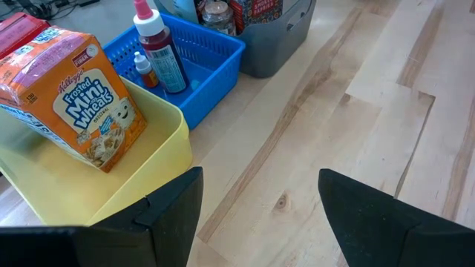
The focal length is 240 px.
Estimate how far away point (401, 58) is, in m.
0.305
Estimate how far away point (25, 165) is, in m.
0.267
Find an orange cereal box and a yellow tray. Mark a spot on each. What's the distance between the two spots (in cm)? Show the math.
Orange cereal box: at (78, 104), depth ~ 19.6 cm
Yellow tray: at (160, 160), depth ~ 19.5 cm
Gap across the image ~ 8.3 cm
Depth gap = 19.6 - 19.5 = 0.1 cm
Straight-line distance = sqrt(gap across the image**2 + depth gap**2) = sqrt(8.3**2 + 0.1**2) = 8.3 cm
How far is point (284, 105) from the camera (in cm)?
28.3
